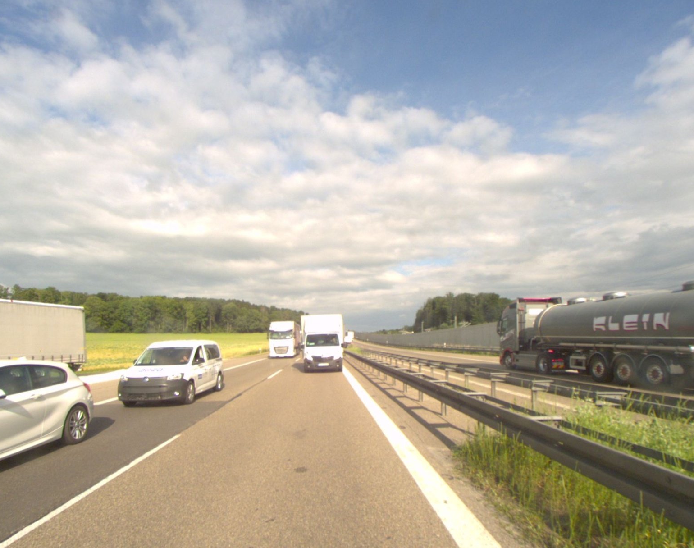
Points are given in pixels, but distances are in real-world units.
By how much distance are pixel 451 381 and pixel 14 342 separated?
20138mm

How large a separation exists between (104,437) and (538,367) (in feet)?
61.6

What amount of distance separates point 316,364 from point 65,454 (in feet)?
48.2

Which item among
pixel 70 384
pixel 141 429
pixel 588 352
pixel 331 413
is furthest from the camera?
pixel 588 352

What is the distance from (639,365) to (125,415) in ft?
51.6

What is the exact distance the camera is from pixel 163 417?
9122 mm

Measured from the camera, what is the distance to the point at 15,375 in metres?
5.33

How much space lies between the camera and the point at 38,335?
1955 cm

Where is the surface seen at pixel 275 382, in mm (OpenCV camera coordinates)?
(-3093, 4570, 16618)

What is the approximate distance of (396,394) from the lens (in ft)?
40.0

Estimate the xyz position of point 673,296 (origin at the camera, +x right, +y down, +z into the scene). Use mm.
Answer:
(10106, 805, 13568)

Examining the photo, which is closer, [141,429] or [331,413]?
[141,429]

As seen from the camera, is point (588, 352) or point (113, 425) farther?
point (588, 352)

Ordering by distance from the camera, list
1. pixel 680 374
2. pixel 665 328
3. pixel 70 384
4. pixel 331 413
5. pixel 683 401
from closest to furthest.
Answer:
pixel 70 384 → pixel 331 413 → pixel 683 401 → pixel 680 374 → pixel 665 328

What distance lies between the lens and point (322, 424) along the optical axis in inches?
314

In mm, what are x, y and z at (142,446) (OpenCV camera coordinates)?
(-3453, 2861, 6266)

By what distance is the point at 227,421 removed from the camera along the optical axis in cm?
834

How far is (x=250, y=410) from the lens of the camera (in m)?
9.72

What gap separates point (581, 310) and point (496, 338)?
139 ft

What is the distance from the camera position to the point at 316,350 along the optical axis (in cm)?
2061

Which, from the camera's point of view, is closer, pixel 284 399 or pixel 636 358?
pixel 284 399

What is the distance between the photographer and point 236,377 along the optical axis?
19.9m

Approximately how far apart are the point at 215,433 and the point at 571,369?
15616mm
